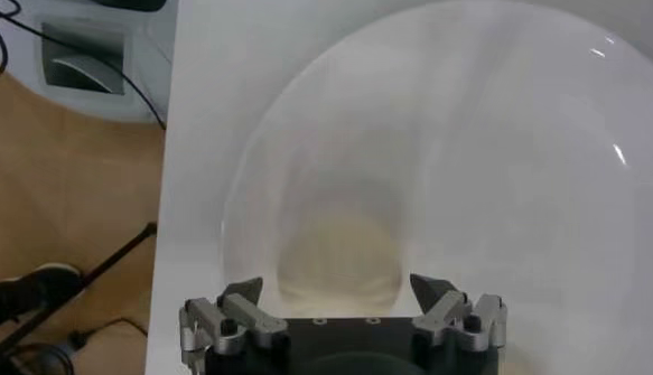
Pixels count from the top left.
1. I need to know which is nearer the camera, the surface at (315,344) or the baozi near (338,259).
surface at (315,344)
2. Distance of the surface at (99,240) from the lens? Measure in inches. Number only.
39.3
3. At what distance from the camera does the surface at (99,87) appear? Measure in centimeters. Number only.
74.1
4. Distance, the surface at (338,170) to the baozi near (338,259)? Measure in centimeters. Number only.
5.9
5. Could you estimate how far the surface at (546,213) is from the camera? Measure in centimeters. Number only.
24.3
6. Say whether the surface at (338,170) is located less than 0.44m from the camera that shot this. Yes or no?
Yes
